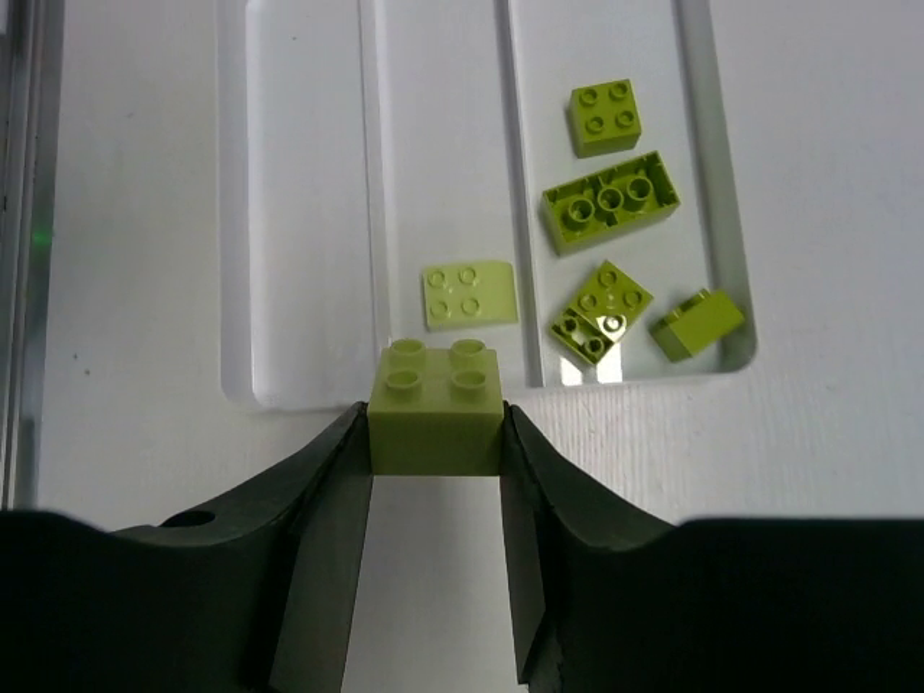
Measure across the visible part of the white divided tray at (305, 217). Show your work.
Physical size ~ 28.1 cm
Opposite edges: (219, 205), (733, 198)
Size in pixels = sqrt((733 - 219)**2 + (205 - 198)**2) = 514 px
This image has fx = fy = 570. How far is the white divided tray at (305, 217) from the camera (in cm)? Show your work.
Distance from the camera = focal length * physical size / size in pixels = 570 * 28.1 / 514 = 31.2 cm
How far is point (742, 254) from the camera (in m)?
0.28
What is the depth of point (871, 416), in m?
0.29
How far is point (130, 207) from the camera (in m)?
0.34
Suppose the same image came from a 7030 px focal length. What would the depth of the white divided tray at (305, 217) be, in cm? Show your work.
Distance from the camera = focal length * physical size / size in pixels = 7030 * 28.1 / 514 = 384.3 cm
